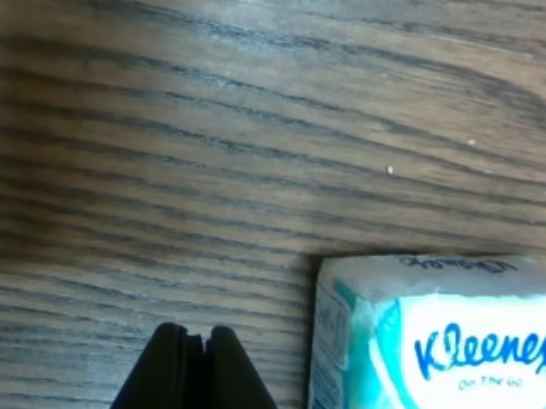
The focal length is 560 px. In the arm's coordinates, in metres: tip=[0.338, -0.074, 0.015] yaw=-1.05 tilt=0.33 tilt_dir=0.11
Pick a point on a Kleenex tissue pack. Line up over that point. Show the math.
Kleenex tissue pack: at (463, 341)
Going straight down, the gripper lands at: (175, 298)
Error right in the picture ≈ 0.049 m
Error up in the picture ≈ 0.001 m
Picture right, in the arm's axes = (cos(yaw), sin(yaw)) = (cos(-1.05), sin(-1.05)) = (0.498, -0.867)
Picture up, in the arm's axes = (-sin(yaw), cos(yaw)) = (0.867, 0.498)
Move = error right × picture right + error up × picture up = 0.049 × (0.498, -0.867) + 0.001 × (0.867, 0.498) = (0.025, -0.042) m
Goal = tip + move = (0.338, -0.074) + (0.025, -0.042) = (0.363, -0.116) m
Length of the move = √(0.025² + (-0.042)²) = 0.049 m
Lined up to begin with (within 0.02 m)? 0.049 ≥ 0.02, so no
